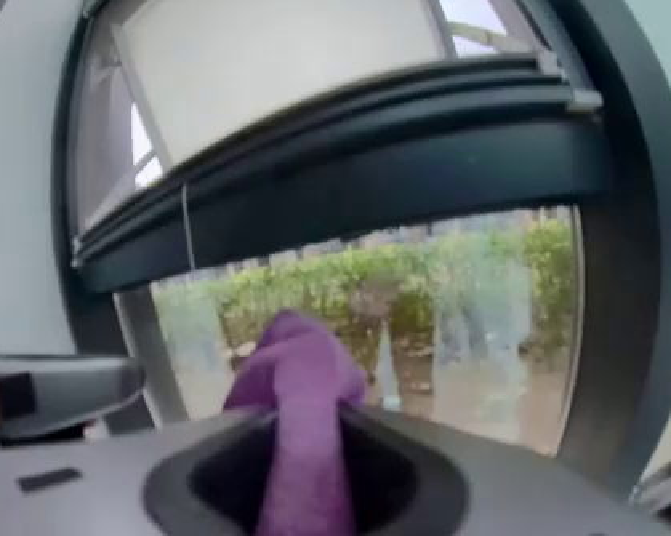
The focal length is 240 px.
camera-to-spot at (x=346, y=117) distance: 7.6 inches.
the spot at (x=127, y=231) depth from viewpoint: 11.1 inches.
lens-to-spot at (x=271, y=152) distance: 8.4 inches.
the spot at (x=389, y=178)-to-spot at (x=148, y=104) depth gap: 12.1 inches.
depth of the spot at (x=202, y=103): 19.9 inches.
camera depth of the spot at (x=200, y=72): 18.6 inches.
